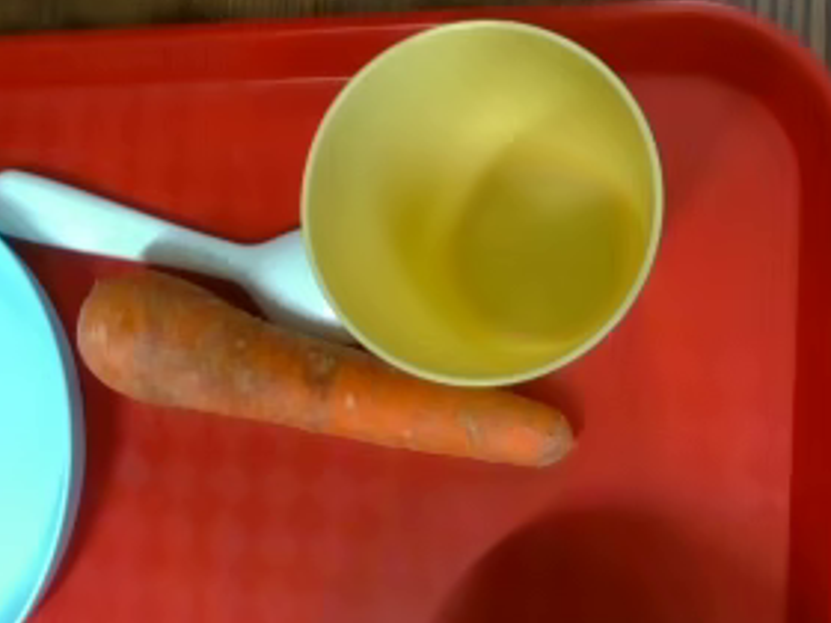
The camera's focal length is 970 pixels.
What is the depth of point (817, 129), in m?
0.251
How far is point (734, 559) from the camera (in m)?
0.257
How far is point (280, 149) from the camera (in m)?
0.305
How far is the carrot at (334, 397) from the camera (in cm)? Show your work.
Real span: about 13.7 cm
Edge pixels: (80, 313), (536, 465)
Apparent span = sqrt((536 - 80)^2 + (465 - 313)^2) = 481 px
Distance from the camera = focal length * real span / apparent span = 970 * 13.7 / 481 = 27.6 cm
